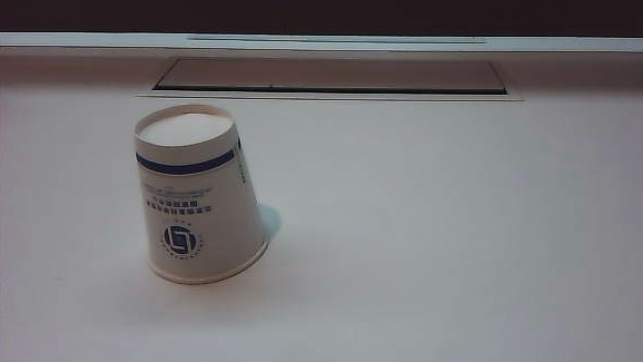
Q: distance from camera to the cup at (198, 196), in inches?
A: 10.9in
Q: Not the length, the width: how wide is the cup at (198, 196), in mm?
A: 62mm
